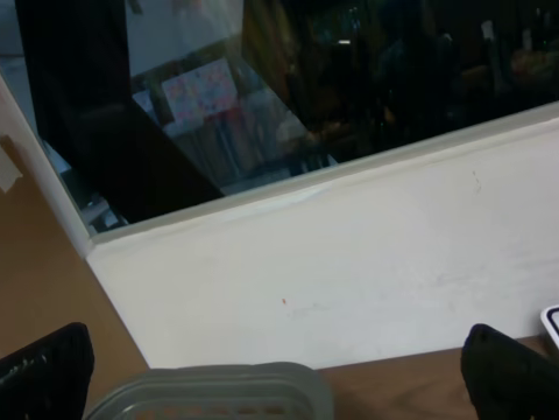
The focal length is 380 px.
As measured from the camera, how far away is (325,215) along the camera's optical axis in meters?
0.63

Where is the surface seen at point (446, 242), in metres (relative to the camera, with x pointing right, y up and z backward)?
(0.271, -0.052, -0.614)

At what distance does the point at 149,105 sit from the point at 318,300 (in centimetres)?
47.8

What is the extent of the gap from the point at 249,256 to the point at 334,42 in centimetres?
39.3

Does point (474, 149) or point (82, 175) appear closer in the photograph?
point (474, 149)

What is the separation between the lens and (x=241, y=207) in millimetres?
659

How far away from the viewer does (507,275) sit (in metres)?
0.62

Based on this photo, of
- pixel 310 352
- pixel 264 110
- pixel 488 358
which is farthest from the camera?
pixel 310 352

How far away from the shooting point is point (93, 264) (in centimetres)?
75.0

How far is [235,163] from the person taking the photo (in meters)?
0.72

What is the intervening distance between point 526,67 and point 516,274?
0.34 meters

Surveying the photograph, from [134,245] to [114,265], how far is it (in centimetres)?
6.9

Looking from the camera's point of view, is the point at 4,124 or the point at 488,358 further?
the point at 4,124

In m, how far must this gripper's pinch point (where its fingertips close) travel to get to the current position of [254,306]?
0.64

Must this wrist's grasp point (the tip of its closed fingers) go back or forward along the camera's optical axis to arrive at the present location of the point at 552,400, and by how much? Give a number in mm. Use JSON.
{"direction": "back", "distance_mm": 31}

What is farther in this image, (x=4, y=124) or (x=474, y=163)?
(x=4, y=124)

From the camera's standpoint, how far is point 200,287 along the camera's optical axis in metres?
0.73

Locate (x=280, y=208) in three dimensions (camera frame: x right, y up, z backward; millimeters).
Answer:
(1, 3, -642)

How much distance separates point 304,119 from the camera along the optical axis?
67.5cm

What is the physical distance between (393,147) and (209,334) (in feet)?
1.66

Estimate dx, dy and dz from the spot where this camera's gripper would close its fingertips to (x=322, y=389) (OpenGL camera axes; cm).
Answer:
(4.1, -13.2, -25.4)

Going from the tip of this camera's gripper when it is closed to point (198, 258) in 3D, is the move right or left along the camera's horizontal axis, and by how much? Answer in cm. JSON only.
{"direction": "left", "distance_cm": 15.0}

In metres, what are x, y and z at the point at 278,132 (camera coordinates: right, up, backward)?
(-0.001, 0.141, -0.689)

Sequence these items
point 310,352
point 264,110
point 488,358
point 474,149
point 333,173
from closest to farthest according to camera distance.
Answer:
point 488,358
point 474,149
point 333,173
point 264,110
point 310,352

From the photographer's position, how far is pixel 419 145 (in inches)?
23.80

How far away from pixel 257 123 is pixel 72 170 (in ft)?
1.32

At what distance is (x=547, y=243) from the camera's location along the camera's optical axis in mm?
585
